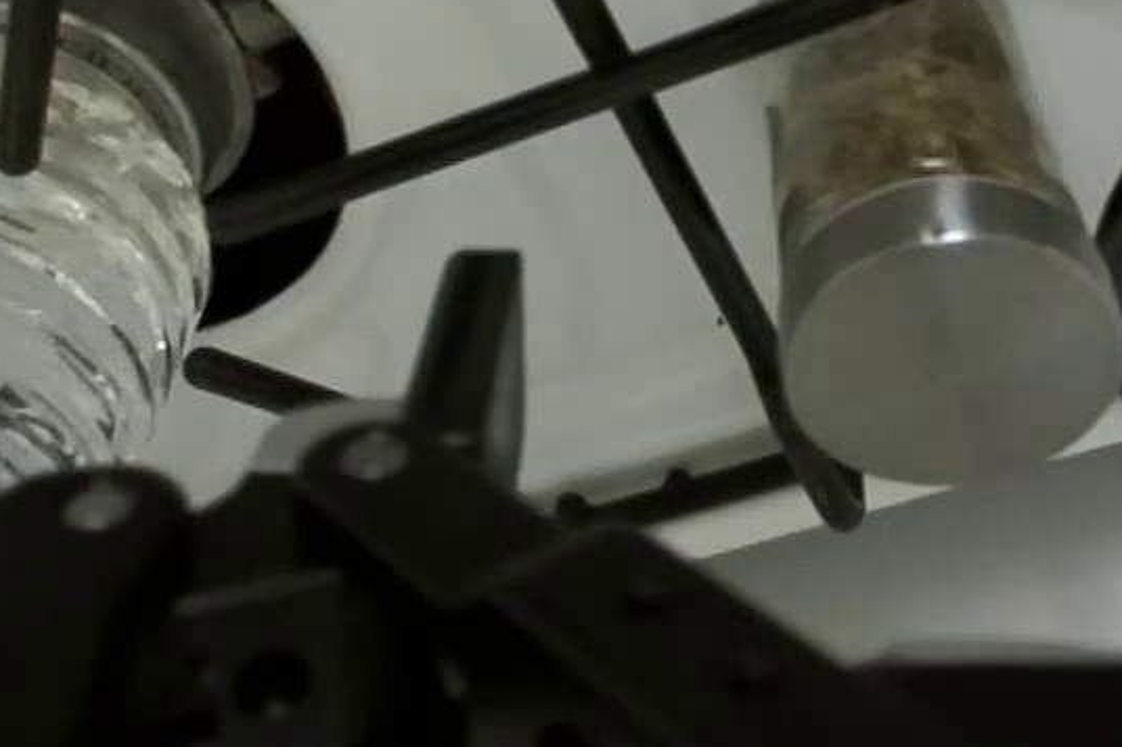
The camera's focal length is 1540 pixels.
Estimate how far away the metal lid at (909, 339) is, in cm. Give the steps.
Physical span ≈ 4.2 cm
Edges: (783, 371), (1112, 288)
Span in pixels = √((1112 − 783)² + (371 − 288)²) = 339 px
Depth = focal length × physical span / span in pixels = 1540 × 4.2 / 339 = 19.1 cm
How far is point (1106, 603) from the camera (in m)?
0.34
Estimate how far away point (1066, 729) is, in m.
0.09
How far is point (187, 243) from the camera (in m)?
0.26
